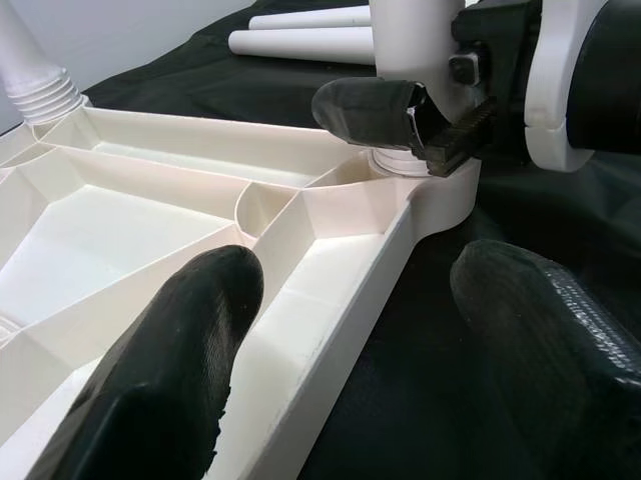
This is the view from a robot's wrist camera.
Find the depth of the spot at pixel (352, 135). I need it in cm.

About 16.0 centimetres.

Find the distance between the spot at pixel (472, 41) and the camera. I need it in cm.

About 13.3 centimetres.

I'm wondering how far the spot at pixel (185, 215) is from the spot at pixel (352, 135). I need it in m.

About 0.136 metres.

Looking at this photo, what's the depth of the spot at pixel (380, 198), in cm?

About 18.8 centimetres.

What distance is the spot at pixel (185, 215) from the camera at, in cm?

About 25.1 centimetres.

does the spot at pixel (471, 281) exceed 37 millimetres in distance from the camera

Yep.

